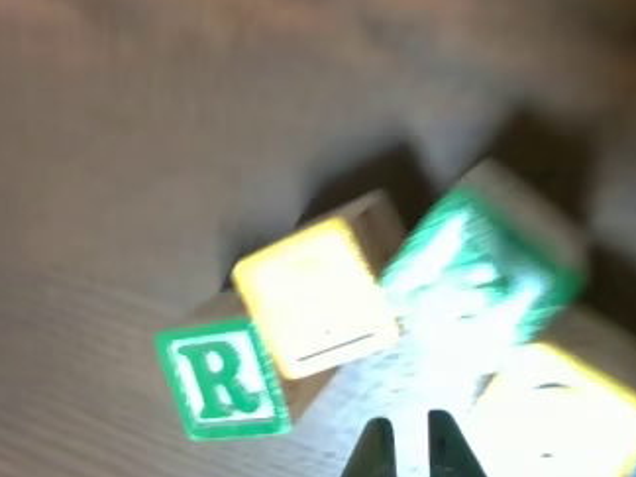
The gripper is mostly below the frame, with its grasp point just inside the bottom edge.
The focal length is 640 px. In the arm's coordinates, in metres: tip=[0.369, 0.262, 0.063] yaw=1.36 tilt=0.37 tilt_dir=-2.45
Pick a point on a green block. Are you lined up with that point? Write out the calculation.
Green block: pixel (216, 364)
Where the gripper would land: (448, 365)
Error right in the image ≈ -0.056 m
Error up in the image ≈ -0.007 m
Image right, in the arm's axes = (cos(yaw), sin(yaw)) = (cos(1.36), sin(1.36)) = (0.209, 0.978)
Image up, in the arm's axes = (-sin(yaw), cos(yaw)) = (-0.978, 0.209)
Move = error right × image right + error up × image up = -0.056 × (0.209, 0.978) + (-0.007) × (-0.978, 0.209) = (-0.005, -0.056) m
Target = tip + move = (0.369, 0.262) + (-0.005, -0.056) = (0.364, 0.206) m
Distance to move = √((-0.005)² + (-0.056)²) = 0.056 m
Lined up (within 0.02 m)? 0.056 ≥ 0.02, so no
